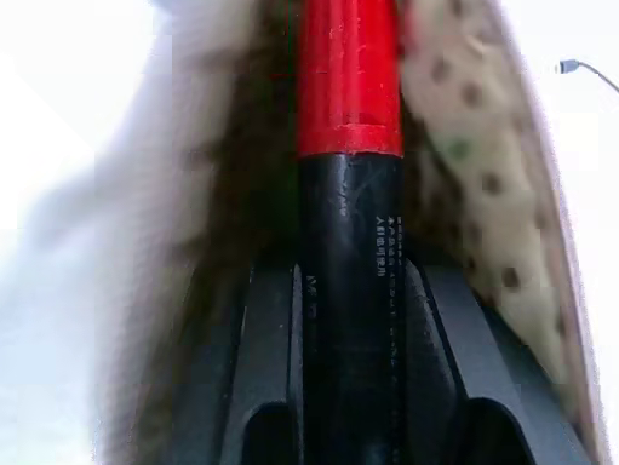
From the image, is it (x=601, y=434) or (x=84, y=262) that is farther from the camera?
(x=84, y=262)

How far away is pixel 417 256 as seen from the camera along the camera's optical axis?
80 millimetres

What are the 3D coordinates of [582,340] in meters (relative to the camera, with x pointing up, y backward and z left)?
(-0.015, -0.067, -0.039)

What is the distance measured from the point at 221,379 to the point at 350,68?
0.170ft

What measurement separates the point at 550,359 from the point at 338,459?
36 mm

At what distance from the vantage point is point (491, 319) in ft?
0.223

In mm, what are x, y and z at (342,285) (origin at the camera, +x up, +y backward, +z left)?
(-8, -77, -5)

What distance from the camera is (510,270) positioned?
3.20 inches

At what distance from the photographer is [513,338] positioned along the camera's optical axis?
0.066m

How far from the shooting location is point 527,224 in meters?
0.077

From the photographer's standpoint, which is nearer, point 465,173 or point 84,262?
point 465,173

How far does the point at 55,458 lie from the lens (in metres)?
0.123

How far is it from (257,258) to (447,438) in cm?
4.0

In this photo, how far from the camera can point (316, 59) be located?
0.263ft

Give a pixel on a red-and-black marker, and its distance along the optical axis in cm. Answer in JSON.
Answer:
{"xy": [350, 161], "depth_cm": 7.8}

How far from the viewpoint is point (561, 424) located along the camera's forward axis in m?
0.057
